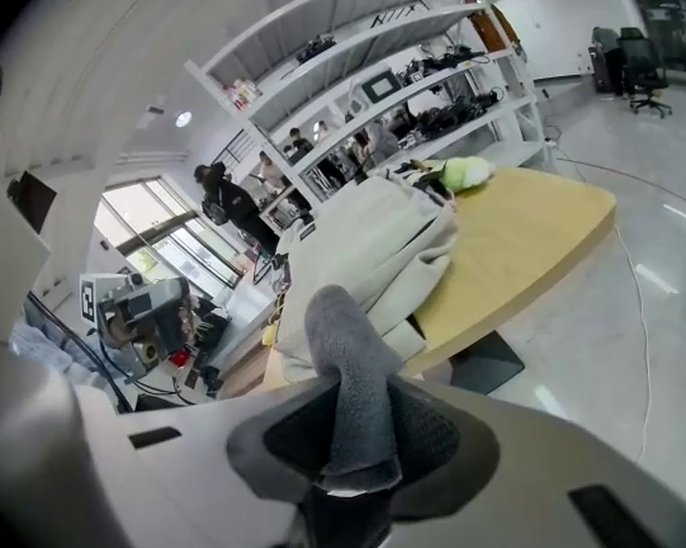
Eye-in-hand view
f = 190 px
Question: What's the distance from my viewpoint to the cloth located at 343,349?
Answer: Estimated at 0.105 m.

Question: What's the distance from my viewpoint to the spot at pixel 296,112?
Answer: Estimated at 1.284 m.

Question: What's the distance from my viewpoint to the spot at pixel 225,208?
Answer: Estimated at 2.082 m.

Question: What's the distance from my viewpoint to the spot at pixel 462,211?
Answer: Estimated at 0.263 m.

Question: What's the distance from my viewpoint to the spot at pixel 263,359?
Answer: Estimated at 1.840 m.

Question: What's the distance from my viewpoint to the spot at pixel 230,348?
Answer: Estimated at 2.439 m.

